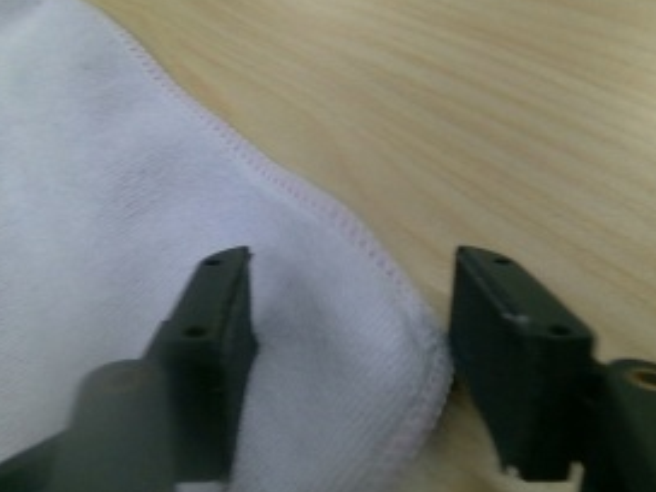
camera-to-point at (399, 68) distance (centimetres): 15.0
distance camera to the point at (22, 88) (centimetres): 17.3
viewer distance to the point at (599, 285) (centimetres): 11.9
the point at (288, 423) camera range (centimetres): 9.5
